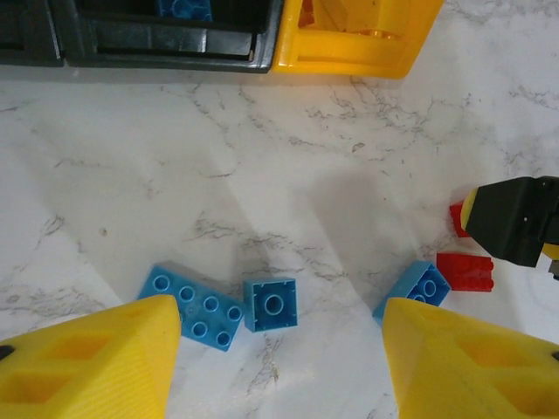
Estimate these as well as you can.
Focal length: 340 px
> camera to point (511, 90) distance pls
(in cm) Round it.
38
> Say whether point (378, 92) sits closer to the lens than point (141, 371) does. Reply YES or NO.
NO
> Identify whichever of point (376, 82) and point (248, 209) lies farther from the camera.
point (376, 82)
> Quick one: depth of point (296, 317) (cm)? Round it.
23
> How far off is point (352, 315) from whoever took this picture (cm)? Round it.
27
